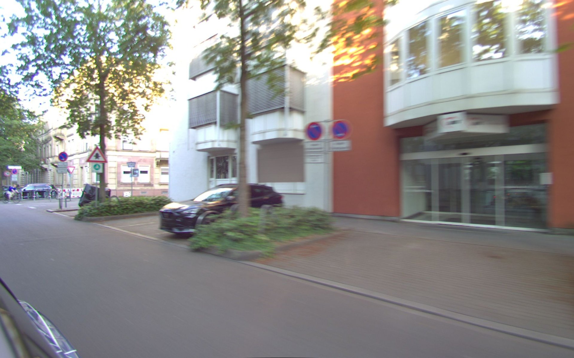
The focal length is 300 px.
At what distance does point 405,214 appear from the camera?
11128 mm

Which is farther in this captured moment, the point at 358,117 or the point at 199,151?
the point at 199,151

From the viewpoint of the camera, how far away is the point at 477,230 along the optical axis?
880cm

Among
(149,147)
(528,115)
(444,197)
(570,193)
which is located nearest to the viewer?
(570,193)

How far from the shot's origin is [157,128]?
3377 centimetres

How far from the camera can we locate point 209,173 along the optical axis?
59.4 ft

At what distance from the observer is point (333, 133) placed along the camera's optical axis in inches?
353

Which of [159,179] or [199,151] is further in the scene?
[159,179]

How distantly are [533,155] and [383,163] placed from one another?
527 centimetres

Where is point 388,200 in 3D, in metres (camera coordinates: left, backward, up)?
(-3.88, -10.91, -0.81)

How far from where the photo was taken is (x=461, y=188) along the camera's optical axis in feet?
62.9

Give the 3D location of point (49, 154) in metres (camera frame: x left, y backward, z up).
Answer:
(35.36, -45.21, 3.50)

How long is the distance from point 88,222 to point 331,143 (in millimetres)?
10643

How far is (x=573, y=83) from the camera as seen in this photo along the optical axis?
7.78m

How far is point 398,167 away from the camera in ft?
35.2

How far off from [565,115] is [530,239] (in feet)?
11.2

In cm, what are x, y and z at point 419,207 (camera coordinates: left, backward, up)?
(-576, -1258, -119)

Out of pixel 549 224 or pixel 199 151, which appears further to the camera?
pixel 199 151

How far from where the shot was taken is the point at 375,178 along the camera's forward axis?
37.0 feet

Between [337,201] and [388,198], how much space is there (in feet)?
7.09

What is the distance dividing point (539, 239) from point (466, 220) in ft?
12.8

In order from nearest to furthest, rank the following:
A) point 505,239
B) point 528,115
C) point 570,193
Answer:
point 505,239 → point 570,193 → point 528,115

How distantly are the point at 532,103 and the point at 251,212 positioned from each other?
7642mm
